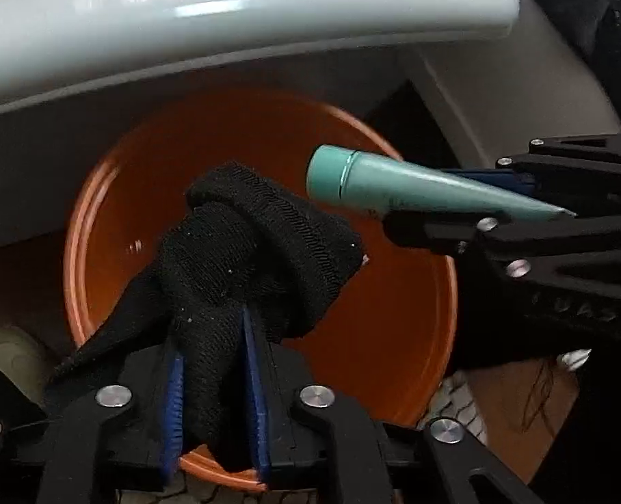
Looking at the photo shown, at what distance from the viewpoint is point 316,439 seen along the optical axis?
0.07m

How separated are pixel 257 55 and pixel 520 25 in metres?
0.37

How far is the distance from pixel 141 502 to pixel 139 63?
1.488 ft

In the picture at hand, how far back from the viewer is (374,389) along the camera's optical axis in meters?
0.28

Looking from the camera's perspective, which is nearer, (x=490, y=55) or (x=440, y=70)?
(x=490, y=55)

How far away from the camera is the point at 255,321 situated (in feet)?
0.36

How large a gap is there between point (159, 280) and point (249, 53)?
0.12 meters

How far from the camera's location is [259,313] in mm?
114

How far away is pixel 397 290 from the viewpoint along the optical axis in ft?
1.00

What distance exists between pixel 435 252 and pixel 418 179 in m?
0.03

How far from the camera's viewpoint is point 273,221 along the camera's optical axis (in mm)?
120

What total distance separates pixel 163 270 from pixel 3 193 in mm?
258

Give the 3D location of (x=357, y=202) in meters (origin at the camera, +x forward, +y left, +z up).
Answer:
(0.179, -0.020, 0.021)

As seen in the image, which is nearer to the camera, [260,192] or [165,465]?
[165,465]

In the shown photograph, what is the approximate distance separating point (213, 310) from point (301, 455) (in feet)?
0.17

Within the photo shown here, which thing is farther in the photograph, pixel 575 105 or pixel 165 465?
pixel 575 105

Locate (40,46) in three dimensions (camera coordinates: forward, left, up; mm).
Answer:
(128, 105, 82)

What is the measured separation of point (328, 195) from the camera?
0.18 meters

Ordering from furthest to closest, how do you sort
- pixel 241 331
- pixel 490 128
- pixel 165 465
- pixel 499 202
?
1. pixel 490 128
2. pixel 499 202
3. pixel 241 331
4. pixel 165 465

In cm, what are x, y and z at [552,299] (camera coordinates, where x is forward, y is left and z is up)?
(10.5, -7.0, -1.5)

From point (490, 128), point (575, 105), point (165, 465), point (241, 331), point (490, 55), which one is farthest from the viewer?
point (490, 128)

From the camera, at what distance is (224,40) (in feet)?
0.56

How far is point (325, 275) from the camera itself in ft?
0.40
